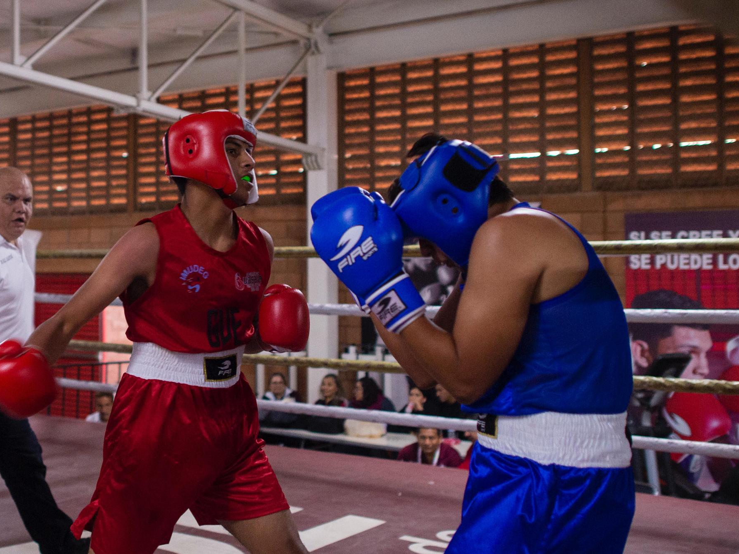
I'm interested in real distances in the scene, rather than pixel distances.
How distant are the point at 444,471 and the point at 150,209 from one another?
654cm

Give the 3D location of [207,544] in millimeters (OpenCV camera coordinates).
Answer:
(-479, 793, 2105)

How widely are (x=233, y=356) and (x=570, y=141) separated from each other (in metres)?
5.30

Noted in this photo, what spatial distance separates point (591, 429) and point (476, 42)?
5987 mm

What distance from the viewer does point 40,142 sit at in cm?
918

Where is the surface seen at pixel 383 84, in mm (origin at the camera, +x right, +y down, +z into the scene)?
(145, -1950, 7147)

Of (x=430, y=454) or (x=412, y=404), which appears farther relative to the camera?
(x=412, y=404)

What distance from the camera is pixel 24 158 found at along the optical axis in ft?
30.6

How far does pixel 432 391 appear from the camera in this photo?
595 centimetres

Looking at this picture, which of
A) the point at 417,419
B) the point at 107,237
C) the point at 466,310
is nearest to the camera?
the point at 466,310

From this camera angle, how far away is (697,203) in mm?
5884

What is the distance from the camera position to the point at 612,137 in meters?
6.18

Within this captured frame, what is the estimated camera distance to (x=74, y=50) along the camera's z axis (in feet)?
27.9

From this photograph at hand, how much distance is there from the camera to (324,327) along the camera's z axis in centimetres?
724

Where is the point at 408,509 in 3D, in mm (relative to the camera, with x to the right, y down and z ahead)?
(131, 785, 2387)

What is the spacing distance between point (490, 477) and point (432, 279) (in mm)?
5670

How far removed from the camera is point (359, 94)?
7288mm

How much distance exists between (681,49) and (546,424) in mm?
5696

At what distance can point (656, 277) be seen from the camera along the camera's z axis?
5.97 meters

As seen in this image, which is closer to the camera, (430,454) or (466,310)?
(466,310)

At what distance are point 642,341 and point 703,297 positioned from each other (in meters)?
0.61

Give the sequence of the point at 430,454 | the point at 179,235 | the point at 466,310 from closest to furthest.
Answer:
the point at 466,310 < the point at 179,235 < the point at 430,454

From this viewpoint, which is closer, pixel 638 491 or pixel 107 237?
pixel 638 491
